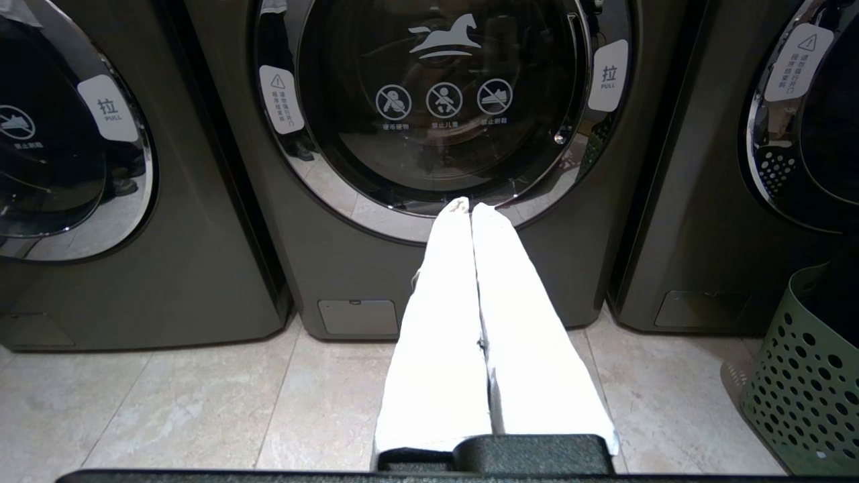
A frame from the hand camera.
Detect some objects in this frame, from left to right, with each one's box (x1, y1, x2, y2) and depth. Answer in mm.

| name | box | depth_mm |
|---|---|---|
| dark gray washing machine | [0, 0, 289, 350] | 766 |
| dark gray washing machine | [175, 0, 685, 339] | 658 |
| dark gray washing machine | [609, 0, 859, 334] | 703 |
| green plastic laundry basket | [742, 265, 859, 476] | 652 |

